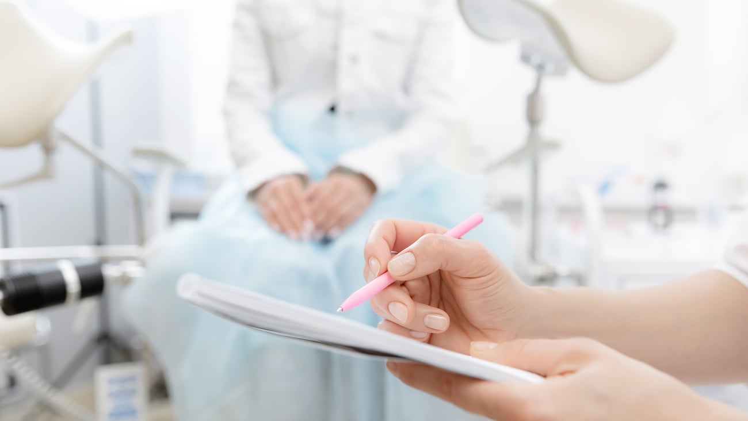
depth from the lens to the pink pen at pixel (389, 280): Roughly 41.9 centimeters
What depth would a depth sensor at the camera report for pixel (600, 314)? Roughly 52.7 centimeters
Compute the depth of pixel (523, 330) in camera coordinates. Roughly 49.2 centimeters
